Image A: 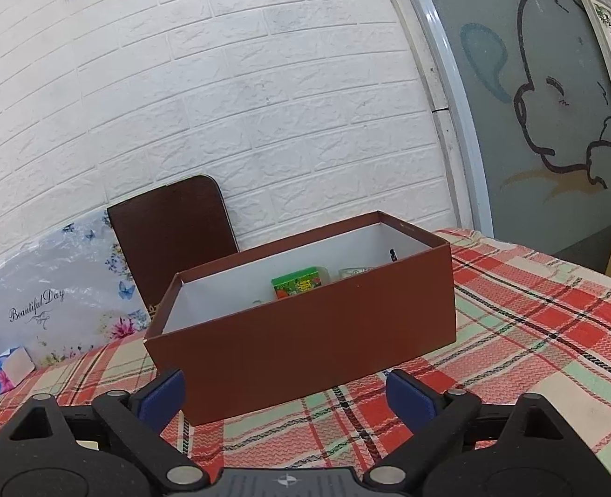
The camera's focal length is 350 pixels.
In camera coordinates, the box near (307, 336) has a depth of 11.2 in.
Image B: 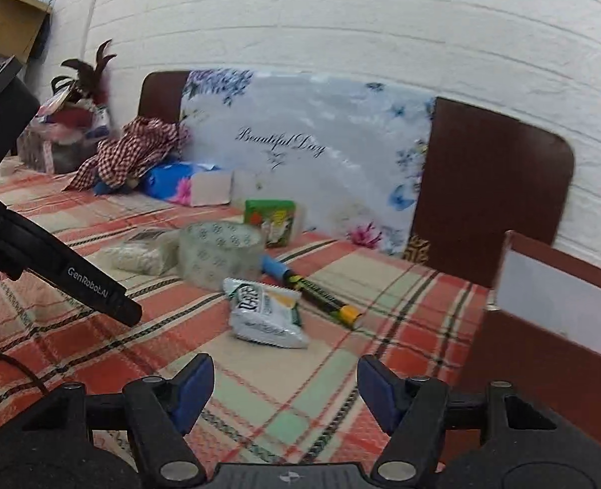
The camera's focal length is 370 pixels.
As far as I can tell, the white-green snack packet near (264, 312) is 10.7 in from the camera.
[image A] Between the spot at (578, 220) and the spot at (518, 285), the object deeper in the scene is the spot at (578, 220).
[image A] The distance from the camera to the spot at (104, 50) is 20.9 in.
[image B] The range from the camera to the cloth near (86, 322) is 9.8 in.
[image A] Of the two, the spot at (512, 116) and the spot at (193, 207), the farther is the spot at (512, 116).
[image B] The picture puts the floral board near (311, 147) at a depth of 22.7 in.
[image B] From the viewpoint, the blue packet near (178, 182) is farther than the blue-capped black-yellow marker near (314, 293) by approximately 9.5 in.
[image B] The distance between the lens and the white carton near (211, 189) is 24.6 in.
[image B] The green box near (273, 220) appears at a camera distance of 17.9 in.
